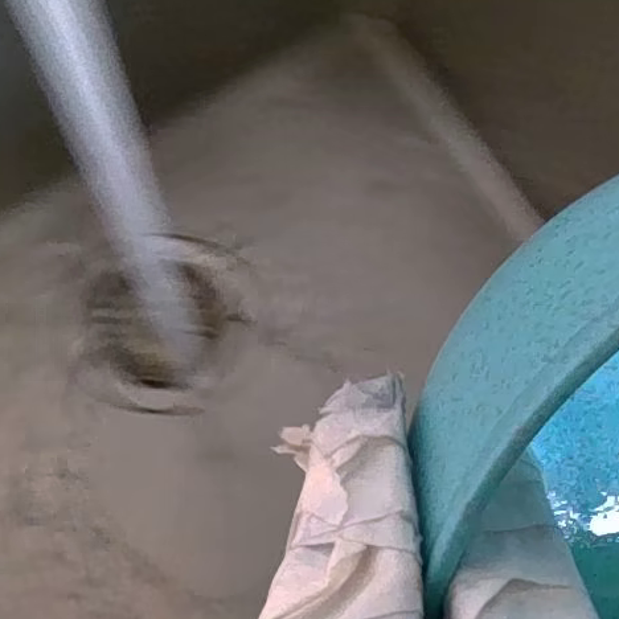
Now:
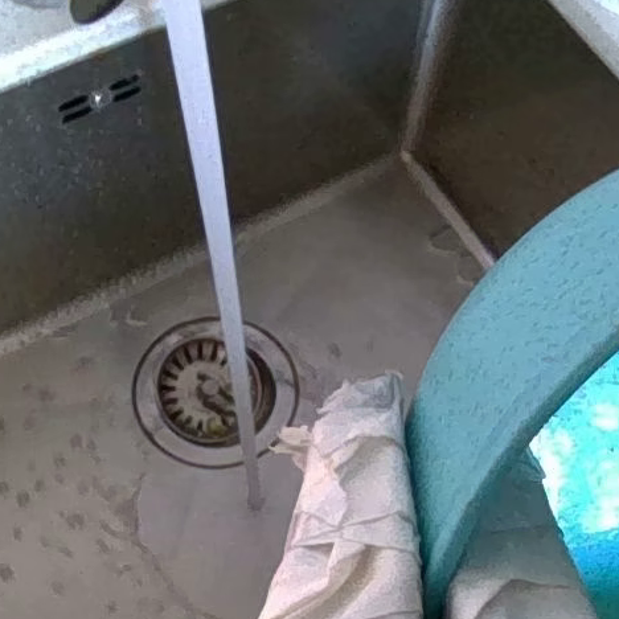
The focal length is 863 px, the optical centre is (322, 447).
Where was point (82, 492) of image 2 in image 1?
[12, 449]
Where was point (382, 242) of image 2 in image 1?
[342, 131]
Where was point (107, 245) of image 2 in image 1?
[14, 157]
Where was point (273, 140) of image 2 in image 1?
[204, 16]
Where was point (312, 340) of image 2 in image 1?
[274, 256]
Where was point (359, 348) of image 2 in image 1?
[331, 264]
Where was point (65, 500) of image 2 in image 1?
out of view
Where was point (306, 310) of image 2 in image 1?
[256, 219]
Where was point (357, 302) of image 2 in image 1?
[315, 206]
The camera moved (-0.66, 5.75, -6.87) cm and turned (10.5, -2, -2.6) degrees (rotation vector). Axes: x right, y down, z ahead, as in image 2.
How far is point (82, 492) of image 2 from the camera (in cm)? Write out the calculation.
Same point in image 1: (12, 449)
Lens distortion: small
With the camera's turn undone = (12, 449) rotated by (-10.5, 2, 2.6) degrees = (38, 594)
Disparity in y = 594 - 492 = 102 px
Pixels from centre = 594 - 447 = 147 px
Depth = (focal length * move down - pixels from centre * move ahead) / disparity = (863 * 5.75 - 147 * (-6.87)) / 102 = (4962.25 - (-1009.89)) / 102 = 5972.14 / 102 = 58.6 cm
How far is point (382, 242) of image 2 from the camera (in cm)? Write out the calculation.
Same point in image 1: (342, 131)
Lens distortion: small
With the camera's turn undone = (342, 131) rotated by (-10.5, 2, 2.6) degrees = (381, 302)
Disparity in y = 302 - 242 = 60 px
Pixels from centre = 302 - 447 = -145 px
Depth = (focal length * move down - pixels from centre * move ahead) / disparity = (863 * 5.75 - (-145) * (-6.87)) / 60 = (4962.25 - 996.15) / 60 = 3966.1 / 60 = 66.1 cm
